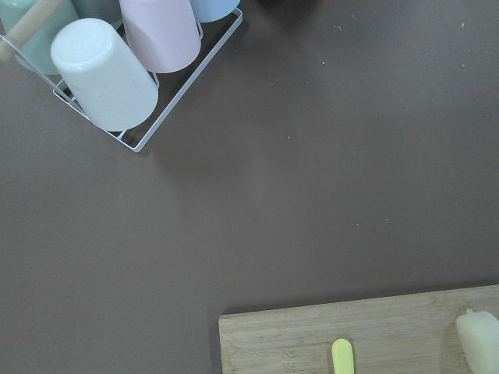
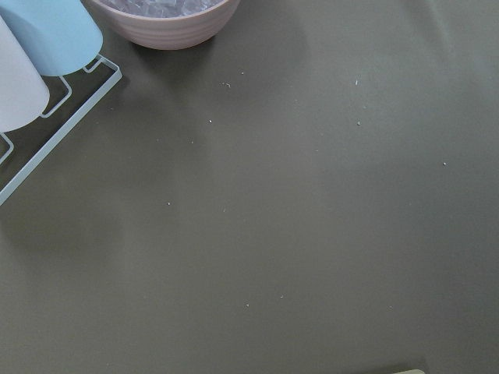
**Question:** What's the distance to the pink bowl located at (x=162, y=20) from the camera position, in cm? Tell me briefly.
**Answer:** I'd estimate 35.8 cm.

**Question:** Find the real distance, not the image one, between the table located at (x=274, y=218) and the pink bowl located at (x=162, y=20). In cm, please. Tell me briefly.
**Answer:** Just about 23.1 cm.

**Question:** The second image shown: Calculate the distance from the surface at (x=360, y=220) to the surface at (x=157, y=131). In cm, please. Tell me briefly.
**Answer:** 25.1 cm or so.

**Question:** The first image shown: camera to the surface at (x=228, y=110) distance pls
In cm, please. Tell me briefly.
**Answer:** 45.7 cm from the camera.

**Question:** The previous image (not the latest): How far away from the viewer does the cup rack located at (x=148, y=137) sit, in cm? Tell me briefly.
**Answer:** About 44.7 cm from the camera.

